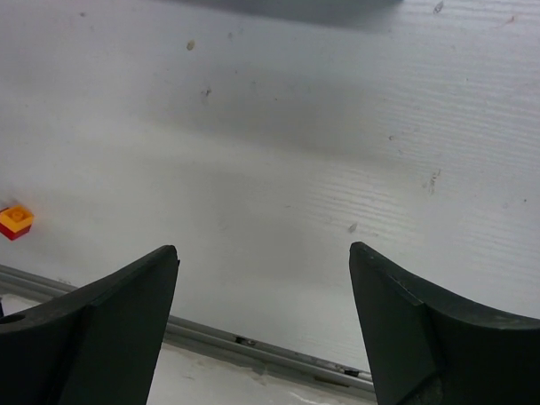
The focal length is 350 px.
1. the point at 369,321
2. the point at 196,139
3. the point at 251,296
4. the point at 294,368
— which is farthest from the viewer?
the point at 294,368

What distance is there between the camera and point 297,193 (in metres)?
0.218

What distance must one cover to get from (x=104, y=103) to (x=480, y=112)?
22.1cm

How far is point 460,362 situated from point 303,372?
246 millimetres

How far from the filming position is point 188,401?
32.8 cm

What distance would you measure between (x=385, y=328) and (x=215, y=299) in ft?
0.623

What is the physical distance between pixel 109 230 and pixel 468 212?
0.247 m

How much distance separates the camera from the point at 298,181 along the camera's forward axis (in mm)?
215

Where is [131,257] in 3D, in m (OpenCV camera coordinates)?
(-0.108, 0.043, 0.275)

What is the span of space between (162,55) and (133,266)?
142mm

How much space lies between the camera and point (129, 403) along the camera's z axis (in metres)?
0.099

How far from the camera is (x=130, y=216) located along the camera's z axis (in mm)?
259

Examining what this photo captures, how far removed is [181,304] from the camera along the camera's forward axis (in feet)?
0.924

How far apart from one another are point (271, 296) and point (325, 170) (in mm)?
104

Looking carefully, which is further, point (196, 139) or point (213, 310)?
point (213, 310)

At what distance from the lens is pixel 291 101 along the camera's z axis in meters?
0.197

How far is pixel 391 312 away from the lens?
0.312 ft

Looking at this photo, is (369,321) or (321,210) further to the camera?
(321,210)

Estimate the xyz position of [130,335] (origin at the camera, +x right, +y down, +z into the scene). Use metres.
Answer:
(-0.040, 0.038, 0.101)

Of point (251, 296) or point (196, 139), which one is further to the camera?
point (251, 296)

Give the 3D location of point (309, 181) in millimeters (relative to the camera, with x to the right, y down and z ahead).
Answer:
(24, -13, 213)

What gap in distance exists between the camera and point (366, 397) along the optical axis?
271 millimetres

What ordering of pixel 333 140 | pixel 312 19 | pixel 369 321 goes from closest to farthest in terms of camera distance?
pixel 369 321
pixel 312 19
pixel 333 140
